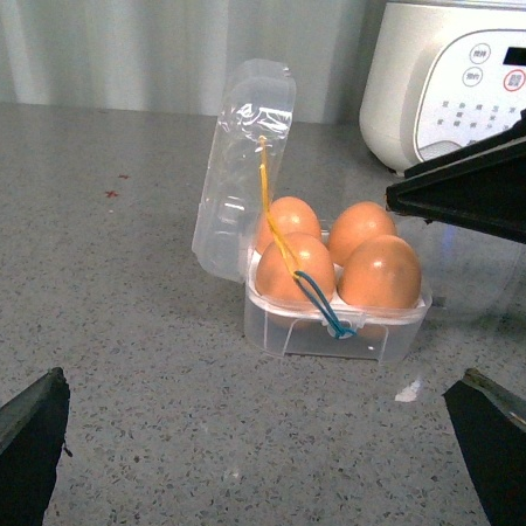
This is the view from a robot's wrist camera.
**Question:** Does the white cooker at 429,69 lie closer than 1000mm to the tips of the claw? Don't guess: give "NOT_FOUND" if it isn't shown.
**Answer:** Yes

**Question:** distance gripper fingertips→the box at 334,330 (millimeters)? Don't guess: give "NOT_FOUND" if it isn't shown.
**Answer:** 139mm

